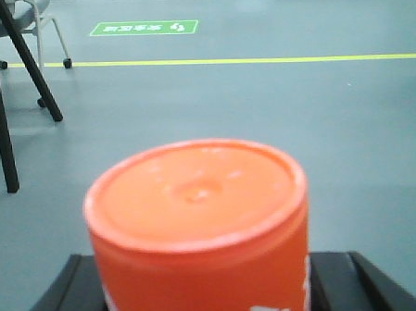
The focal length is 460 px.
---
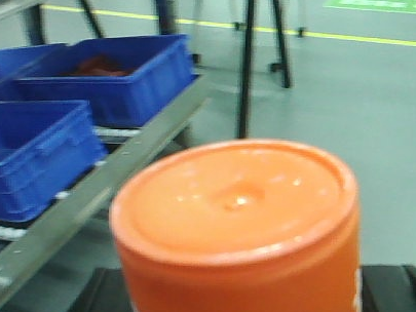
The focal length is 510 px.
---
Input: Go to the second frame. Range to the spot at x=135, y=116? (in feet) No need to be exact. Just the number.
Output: 5
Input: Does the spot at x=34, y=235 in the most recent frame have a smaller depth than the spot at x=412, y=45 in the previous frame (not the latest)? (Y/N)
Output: Y
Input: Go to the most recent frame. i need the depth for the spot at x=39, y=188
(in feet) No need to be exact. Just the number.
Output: 4
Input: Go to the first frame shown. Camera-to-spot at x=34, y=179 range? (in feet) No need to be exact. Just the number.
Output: 6
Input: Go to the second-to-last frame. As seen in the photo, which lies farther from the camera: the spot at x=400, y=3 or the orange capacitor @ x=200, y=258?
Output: spot at x=400, y=3
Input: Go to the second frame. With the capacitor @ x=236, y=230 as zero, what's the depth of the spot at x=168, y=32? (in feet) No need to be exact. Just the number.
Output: 6
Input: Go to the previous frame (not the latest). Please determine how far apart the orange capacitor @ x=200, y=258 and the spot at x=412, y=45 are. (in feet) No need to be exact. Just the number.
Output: 10
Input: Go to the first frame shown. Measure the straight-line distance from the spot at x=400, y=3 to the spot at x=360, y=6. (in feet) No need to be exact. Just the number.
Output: 1
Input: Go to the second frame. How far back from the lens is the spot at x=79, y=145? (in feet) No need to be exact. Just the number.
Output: 4
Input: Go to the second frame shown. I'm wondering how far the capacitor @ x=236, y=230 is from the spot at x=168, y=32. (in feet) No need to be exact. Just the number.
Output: 6
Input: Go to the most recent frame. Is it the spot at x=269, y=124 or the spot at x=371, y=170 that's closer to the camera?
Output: spot at x=371, y=170
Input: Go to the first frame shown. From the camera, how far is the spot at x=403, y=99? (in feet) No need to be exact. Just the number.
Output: 7
